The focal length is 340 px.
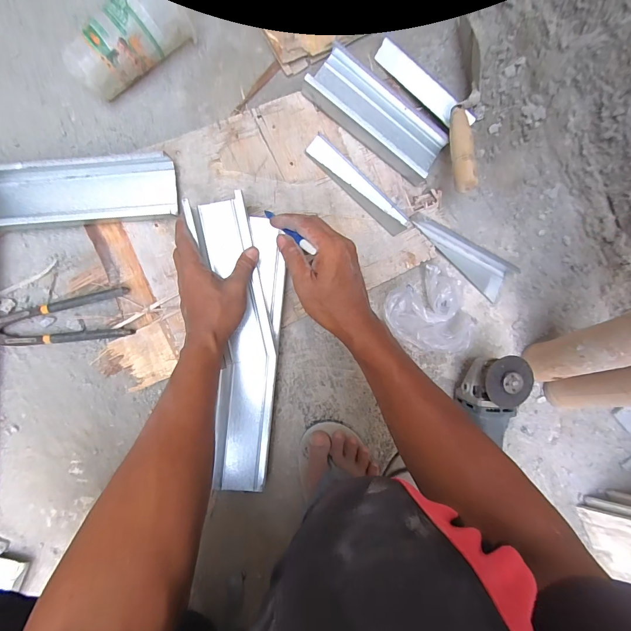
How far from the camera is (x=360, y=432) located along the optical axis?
52.7cm

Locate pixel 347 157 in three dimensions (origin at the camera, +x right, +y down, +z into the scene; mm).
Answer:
(47, -235, 503)

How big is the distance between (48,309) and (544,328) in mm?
751

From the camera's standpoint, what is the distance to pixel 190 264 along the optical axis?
39.2 cm

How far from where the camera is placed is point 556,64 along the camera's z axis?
0.499 metres

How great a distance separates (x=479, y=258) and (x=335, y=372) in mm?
289

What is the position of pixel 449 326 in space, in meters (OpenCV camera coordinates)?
(0.198, 0.016, 0.501)

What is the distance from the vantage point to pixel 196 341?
35.3 cm

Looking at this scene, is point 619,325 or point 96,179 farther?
point 96,179

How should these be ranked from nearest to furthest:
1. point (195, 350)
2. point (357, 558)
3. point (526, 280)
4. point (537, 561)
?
point (357, 558) → point (537, 561) → point (195, 350) → point (526, 280)

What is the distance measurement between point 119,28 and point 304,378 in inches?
20.01

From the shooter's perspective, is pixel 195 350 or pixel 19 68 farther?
pixel 19 68

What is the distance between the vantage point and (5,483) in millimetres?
469

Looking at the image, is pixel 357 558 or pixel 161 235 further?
pixel 161 235

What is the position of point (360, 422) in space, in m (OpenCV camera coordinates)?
(0.071, 0.167, 0.527)

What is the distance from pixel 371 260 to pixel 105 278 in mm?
380

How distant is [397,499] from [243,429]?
0.331 metres

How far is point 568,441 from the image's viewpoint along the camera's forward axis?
1.870ft

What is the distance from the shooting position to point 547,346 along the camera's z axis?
1.596 feet

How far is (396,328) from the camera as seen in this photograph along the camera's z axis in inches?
19.34

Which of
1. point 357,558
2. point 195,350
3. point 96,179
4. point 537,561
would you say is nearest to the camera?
point 357,558

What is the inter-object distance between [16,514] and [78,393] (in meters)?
0.186

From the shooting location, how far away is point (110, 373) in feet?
1.590
